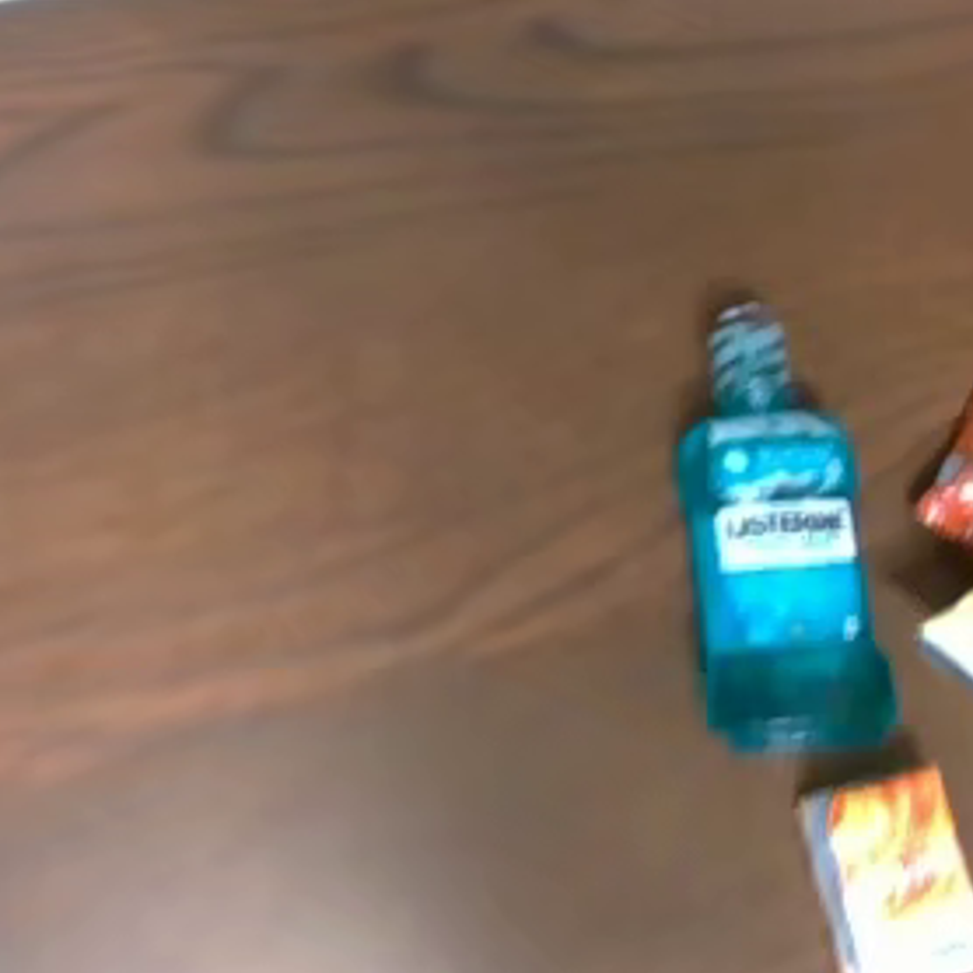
More than 30 millimeters wide: is that true of the blue mouthwash bottle? Answer yes or no. Answer: yes
What's the range from the camera to the blue mouthwash bottle? Answer: approx. 457 millimeters
Need to know how long the blue mouthwash bottle is before moving on. Answer: approx. 189 millimeters
